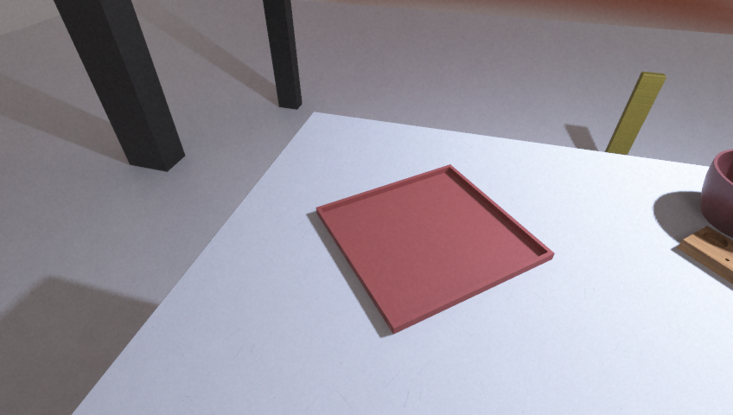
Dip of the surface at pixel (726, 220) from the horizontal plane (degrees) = 71
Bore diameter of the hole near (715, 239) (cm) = 3.1
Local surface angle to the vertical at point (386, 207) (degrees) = 90
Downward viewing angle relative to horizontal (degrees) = 41
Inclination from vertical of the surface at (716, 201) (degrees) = 13
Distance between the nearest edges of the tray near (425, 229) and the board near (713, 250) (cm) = 19.5
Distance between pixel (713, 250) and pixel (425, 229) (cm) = 40.6
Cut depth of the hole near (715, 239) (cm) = 0.9
